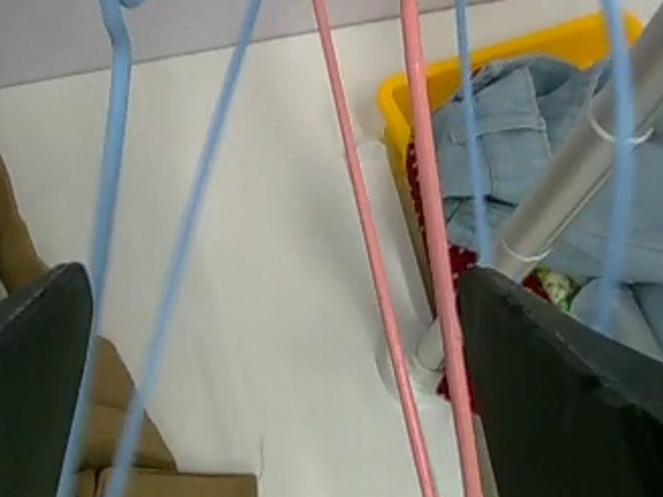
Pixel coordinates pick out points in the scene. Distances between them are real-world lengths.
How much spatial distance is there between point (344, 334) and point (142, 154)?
0.219 m

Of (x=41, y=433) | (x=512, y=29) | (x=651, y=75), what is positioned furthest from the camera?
(x=512, y=29)

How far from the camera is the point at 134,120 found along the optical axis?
64.6 cm

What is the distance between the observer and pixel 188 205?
615 millimetres

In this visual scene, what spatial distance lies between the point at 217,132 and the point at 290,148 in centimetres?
6.2

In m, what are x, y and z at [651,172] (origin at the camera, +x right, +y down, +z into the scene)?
(0.221, -0.053, 0.551)

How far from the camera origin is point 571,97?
0.547 metres

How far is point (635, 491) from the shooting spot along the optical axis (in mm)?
83

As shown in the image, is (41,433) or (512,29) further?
(512,29)

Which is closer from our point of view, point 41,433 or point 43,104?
point 41,433

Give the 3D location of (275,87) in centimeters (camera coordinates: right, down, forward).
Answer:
(-4.9, -14.0, 67.4)

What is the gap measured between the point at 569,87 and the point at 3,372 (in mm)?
514

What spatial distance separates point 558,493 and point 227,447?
475mm

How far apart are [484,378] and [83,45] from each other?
0.564 m

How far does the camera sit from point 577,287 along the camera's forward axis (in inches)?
19.81

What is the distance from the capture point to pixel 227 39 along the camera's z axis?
0.668 meters

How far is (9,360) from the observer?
103 mm

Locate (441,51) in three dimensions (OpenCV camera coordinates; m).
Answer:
(0.099, -0.178, 0.706)

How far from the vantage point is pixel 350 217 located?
636 mm

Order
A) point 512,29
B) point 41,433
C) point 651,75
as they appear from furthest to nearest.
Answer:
point 512,29
point 651,75
point 41,433

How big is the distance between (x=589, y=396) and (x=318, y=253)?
528mm

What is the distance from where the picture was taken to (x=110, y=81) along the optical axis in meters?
0.658

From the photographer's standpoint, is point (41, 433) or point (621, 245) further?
point (621, 245)
